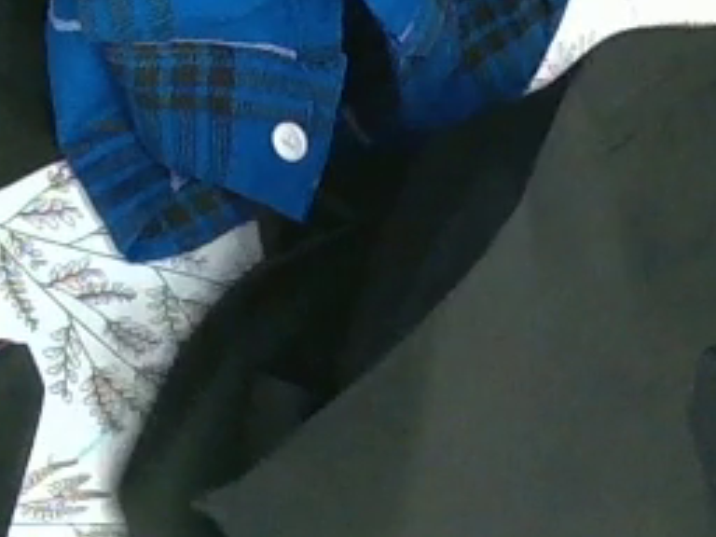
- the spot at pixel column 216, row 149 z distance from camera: 32 centimetres
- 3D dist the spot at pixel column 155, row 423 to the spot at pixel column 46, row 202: 8 centimetres
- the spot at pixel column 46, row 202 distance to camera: 34 centimetres
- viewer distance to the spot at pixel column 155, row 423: 33 centimetres
